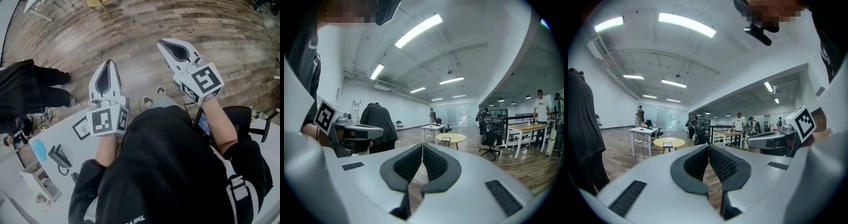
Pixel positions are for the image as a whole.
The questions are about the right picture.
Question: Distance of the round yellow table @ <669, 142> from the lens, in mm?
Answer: 1082

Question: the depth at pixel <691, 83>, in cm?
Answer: 426.2

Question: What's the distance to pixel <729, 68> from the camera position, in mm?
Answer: 2271

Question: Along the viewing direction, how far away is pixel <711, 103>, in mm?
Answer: 3330

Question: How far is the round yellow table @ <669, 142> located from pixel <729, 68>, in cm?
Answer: 300.3

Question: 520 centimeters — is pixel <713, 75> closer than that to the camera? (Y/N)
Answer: Y

